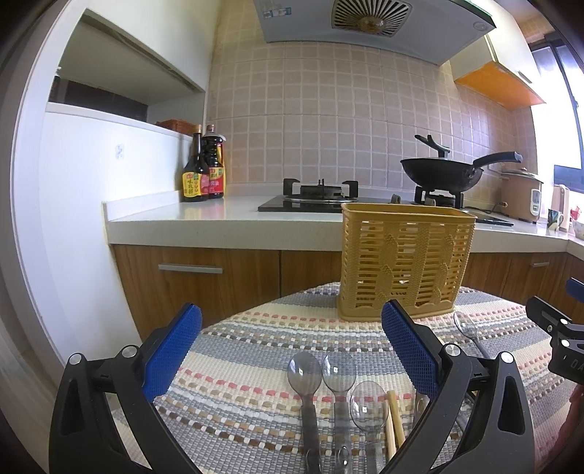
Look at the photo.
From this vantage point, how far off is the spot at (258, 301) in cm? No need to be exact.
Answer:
Relative to the camera, the spot at (258, 301) sits at a depth of 42 cm.
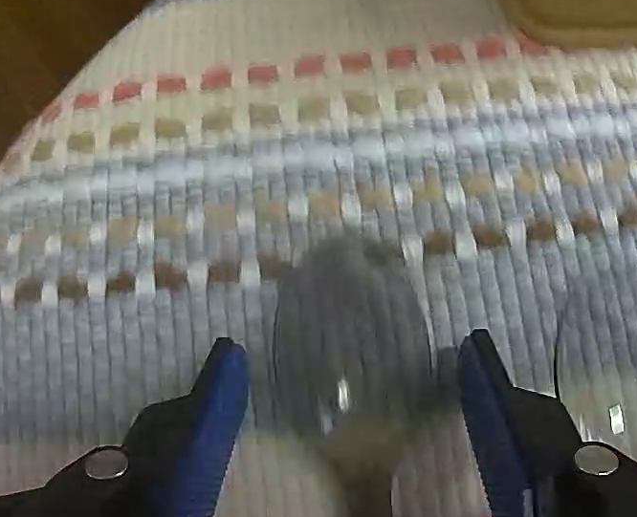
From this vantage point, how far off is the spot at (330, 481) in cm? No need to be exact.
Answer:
Relative to the camera, the spot at (330, 481) sits at a depth of 12 cm.
